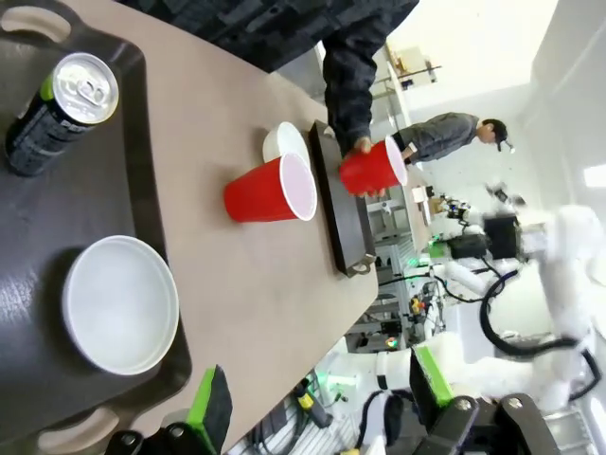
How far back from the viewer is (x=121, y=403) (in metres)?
0.28

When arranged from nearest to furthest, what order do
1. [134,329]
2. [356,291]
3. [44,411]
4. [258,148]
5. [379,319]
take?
[44,411] → [134,329] → [258,148] → [356,291] → [379,319]

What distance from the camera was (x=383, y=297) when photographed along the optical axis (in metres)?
2.56

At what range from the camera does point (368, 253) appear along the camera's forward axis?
3.329 feet

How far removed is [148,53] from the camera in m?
0.39

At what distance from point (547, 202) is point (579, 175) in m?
0.64

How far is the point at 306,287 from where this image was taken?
676mm

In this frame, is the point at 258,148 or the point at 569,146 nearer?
the point at 258,148

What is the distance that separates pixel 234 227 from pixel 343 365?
2.294 ft

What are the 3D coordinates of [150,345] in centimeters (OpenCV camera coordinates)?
(-14.0, 10.6, 29.9)

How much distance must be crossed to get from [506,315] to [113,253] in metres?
4.53

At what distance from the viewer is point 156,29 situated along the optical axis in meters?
0.40

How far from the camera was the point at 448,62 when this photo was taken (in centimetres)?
346.3

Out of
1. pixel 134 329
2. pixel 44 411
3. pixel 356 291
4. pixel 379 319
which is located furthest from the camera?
pixel 379 319

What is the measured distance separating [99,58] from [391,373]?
987 mm

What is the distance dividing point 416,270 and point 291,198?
227.2 centimetres

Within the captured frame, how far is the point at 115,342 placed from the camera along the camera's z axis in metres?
0.28

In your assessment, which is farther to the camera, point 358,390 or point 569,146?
point 569,146

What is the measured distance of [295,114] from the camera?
78.1 cm

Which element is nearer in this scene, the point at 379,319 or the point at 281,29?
the point at 281,29

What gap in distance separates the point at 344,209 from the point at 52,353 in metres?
0.76

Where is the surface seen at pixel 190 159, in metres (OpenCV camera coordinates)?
(-0.143, -0.102, 0.446)

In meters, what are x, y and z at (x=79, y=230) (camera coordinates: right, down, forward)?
(-0.202, -0.004, 0.276)
